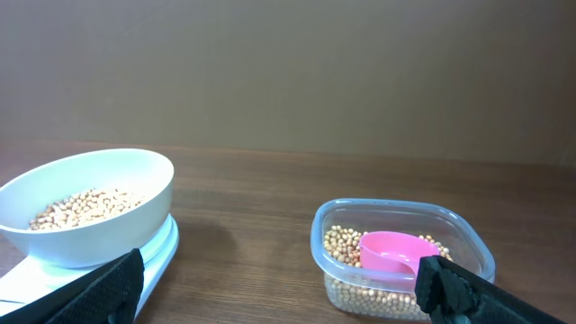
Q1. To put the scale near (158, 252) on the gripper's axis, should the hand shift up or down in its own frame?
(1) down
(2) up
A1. 1

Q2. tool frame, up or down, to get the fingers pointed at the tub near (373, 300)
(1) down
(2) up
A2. 1

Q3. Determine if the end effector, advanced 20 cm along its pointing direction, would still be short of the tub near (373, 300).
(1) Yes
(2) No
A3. 2

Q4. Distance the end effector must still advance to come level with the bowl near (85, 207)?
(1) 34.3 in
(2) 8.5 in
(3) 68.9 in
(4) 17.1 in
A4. 2

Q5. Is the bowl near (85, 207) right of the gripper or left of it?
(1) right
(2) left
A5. 2

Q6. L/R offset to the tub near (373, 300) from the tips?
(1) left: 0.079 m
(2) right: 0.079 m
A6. 2

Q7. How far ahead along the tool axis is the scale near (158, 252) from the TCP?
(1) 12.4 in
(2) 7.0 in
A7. 2

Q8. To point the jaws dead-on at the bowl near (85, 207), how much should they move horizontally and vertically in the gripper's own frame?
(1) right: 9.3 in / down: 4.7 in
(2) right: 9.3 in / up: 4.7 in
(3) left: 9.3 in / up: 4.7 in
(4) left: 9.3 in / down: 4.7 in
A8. 4

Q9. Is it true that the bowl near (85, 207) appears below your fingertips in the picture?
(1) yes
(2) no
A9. 2

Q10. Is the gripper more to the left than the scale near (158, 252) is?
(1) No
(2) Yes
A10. 1

